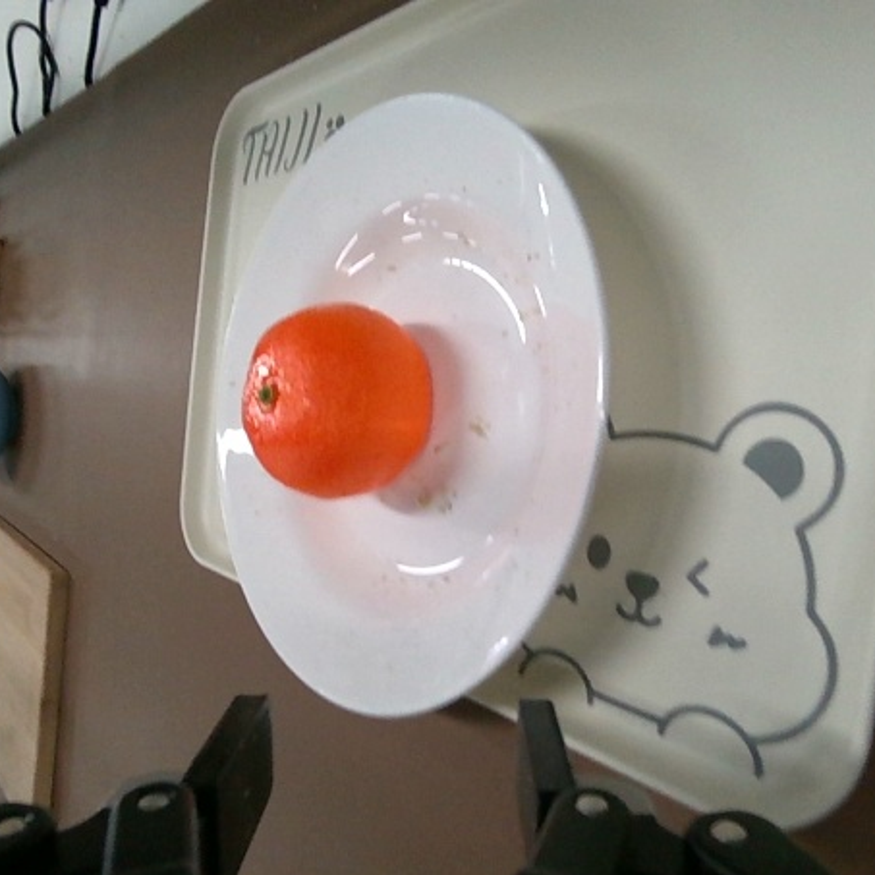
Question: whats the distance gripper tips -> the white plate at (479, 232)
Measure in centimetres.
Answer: 17.7

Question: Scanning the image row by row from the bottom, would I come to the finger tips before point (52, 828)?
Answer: no

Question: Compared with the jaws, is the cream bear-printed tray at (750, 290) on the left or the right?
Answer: right

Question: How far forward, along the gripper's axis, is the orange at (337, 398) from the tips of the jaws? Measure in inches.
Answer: 4.1

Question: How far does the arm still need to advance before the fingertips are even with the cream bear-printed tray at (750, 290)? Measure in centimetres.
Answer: 5.8

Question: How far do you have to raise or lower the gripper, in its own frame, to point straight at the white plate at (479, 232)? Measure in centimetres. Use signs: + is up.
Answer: +13.0

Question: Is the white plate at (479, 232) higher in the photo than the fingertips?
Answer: yes

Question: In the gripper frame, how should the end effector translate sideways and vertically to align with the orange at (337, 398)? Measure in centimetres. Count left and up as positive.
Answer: [+2.6, +7.2]

